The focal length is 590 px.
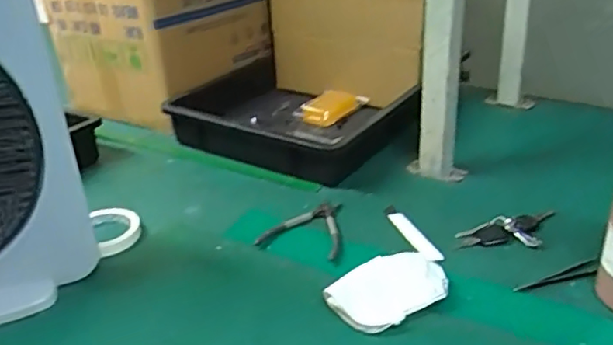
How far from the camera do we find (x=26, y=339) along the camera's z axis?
2.089ft

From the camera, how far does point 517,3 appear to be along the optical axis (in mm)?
1057

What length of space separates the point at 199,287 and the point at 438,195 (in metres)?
0.38

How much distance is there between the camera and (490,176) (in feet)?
2.95

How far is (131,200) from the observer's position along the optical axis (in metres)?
0.88

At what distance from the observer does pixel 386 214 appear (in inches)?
32.39

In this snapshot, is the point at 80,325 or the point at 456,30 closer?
the point at 80,325

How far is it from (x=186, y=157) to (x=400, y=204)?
379 millimetres

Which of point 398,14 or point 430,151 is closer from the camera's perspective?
point 430,151

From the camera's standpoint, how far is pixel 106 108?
118.2cm

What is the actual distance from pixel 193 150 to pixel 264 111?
19.9 cm

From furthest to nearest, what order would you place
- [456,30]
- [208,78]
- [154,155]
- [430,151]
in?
[208,78] → [154,155] → [430,151] → [456,30]

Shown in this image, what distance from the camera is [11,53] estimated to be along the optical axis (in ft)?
1.90

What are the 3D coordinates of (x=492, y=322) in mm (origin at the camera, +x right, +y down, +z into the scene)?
(196, 158, 620)

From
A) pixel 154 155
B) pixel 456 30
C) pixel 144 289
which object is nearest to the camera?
pixel 144 289

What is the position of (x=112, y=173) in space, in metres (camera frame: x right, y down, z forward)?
(-0.322, 0.002, 0.976)

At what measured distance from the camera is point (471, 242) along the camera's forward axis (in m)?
0.76

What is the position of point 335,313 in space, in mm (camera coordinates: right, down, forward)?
(31, 152, 632)

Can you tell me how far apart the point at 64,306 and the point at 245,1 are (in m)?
0.69

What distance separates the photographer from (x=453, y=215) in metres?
0.81

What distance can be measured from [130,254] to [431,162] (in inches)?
18.23

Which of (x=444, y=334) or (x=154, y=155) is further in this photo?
(x=154, y=155)

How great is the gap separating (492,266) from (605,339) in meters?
0.15
